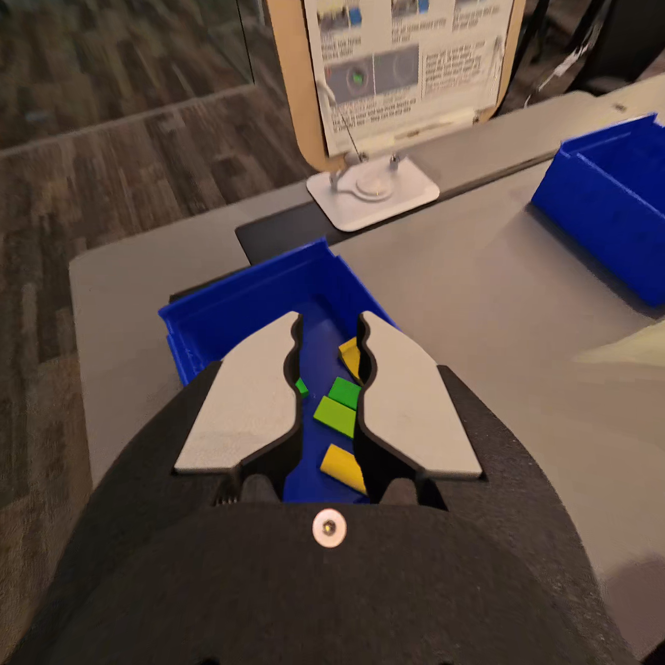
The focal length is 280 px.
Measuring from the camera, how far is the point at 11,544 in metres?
0.886

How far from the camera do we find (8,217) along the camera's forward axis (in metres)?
1.578

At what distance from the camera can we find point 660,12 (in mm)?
956

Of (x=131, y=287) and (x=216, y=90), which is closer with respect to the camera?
(x=131, y=287)

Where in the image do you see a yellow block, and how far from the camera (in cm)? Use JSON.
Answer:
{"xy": [342, 468], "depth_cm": 29.9}

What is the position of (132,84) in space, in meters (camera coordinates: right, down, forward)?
(-1.638, -2.032, 2.288)

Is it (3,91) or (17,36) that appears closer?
(3,91)

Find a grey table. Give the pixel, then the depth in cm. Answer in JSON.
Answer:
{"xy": [468, 324], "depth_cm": 41.1}

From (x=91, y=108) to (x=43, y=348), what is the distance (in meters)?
2.086

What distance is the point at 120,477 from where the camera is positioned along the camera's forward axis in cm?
6.0

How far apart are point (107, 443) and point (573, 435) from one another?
0.565 m

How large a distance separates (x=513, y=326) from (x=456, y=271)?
120 millimetres

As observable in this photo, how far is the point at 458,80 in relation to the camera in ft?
1.235

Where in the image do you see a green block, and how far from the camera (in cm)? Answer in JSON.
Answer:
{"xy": [336, 415], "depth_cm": 33.6}

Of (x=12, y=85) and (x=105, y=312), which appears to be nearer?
(x=105, y=312)

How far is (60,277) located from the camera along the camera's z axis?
137.1 centimetres

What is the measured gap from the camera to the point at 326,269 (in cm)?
37.9

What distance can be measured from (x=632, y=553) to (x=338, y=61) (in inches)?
24.03

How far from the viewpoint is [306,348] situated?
394 mm

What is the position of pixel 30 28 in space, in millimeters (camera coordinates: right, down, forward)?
(-3120, -3137, 2880)

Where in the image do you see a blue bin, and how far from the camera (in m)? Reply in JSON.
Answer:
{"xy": [230, 316], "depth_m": 0.365}
